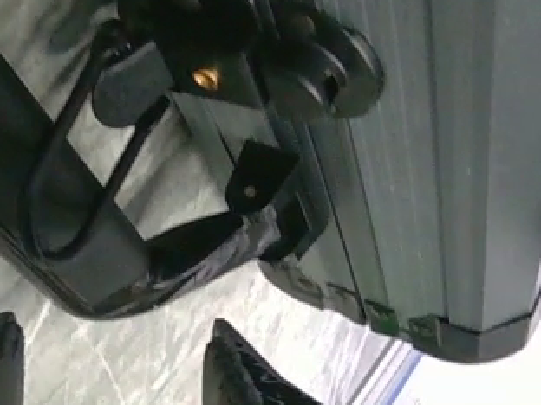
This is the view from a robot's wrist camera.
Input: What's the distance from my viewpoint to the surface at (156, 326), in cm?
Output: 24.5 cm.
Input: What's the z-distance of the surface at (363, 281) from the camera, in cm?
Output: 24.3 cm.
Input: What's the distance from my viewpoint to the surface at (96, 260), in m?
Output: 0.167 m.
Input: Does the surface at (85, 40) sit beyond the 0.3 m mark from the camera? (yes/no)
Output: No.
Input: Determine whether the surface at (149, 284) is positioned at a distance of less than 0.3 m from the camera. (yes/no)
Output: Yes.
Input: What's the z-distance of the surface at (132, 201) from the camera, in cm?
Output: 21.1 cm.
